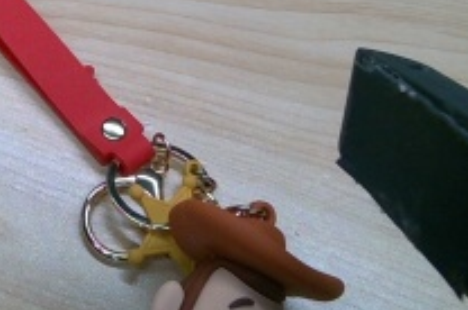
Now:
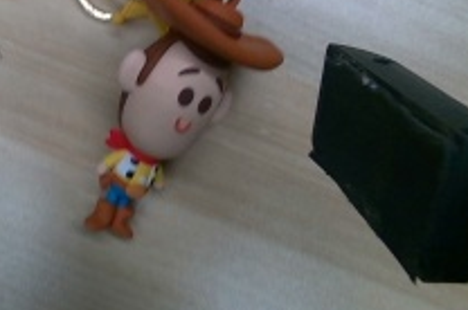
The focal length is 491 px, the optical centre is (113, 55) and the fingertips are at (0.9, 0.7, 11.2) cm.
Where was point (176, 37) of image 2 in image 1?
[216, 262]
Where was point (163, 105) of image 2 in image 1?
out of view
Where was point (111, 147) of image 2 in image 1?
out of view
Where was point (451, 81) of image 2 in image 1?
out of view
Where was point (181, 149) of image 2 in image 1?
out of view
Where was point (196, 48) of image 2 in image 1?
[245, 271]
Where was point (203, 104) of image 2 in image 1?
out of view
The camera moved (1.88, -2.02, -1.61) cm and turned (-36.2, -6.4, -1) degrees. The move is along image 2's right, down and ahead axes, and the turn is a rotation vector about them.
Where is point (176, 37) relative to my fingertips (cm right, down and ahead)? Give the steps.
Match in image 1: (216, 262)
Lens distortion: small
Without the rotation = (216, 262) rotated by (36.2, 6.4, 1) degrees = (268, -58)
Shift in y = -58 − 37 = -95 px
Pixels from centre = -58 − 55 = -113 px
Depth = (focal length × move down − pixels from centre × move ahead) ÷ shift = (491 × (-2.02) − (-113) × (-1.61)) ÷ (-95) = (-991.82 − 181.93) ÷ (-95) = -1173.75 ÷ (-95) = 12.4 cm
Right of the camera = (x − centre x) × depth ÷ focal length = (176 − 113) × 12.4 ÷ 491 = 1.6 cm
Down from the camera = (y − centre y) × depth ÷ focal length = (37 − 55) × 12.4 ÷ 491 = -0.5 cm
From the fingertips = (right, down, depth) − fingertips = (1.6, -0.5, 12.4) − (0.9, 0.7, 11.2) = (0.7, -1.2, 1.2) cm
Would closing now pinch that exact spot? maybe
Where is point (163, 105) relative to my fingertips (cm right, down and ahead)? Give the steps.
Match in image 1: out of view, so can't triangulate
Depth by eye ≈ 12.5 cm
Right of the camera = (x − centre x) × depth ÷ focal length = (163 − 113) × 12.5 ÷ 491 = 1.3 cm
Down from the camera = (y − centre y) × depth ÷ focal length = (105 − 55) × 12.5 ÷ 491 = 1.3 cm
From the fingertips = (right, down, depth) − fingertips = (1.3, 1.3, 12.5) − (0.9, 0.7, 11.2) = (0.4, 0.6, 1.3) cm
Would closing now pinch that exact spot? maybe
